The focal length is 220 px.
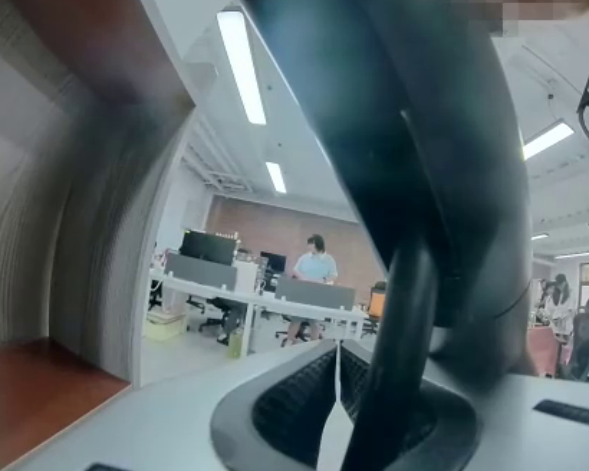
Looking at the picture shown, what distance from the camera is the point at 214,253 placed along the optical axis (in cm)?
230.1

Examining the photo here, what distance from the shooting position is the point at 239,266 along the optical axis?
2.271m

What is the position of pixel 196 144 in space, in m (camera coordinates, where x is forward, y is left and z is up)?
(3.492, 1.699, 1.522)

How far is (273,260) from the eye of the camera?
412.6 cm

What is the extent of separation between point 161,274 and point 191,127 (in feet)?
7.980

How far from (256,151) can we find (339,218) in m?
2.153

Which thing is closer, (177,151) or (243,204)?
(177,151)

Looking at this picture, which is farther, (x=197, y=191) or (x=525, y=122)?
(x=197, y=191)

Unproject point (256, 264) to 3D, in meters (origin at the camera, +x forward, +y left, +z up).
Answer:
(2.296, 0.401, -0.307)

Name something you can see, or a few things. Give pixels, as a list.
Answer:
- lamp (381, 122)

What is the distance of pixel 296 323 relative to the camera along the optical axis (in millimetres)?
2796

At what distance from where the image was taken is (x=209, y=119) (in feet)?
9.507

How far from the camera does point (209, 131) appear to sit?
306.1cm

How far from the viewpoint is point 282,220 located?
4522 mm

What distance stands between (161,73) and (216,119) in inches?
130.21

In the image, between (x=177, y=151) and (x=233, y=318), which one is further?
(x=233, y=318)

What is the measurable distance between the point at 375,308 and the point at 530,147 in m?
3.701

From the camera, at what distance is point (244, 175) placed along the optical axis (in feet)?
14.443
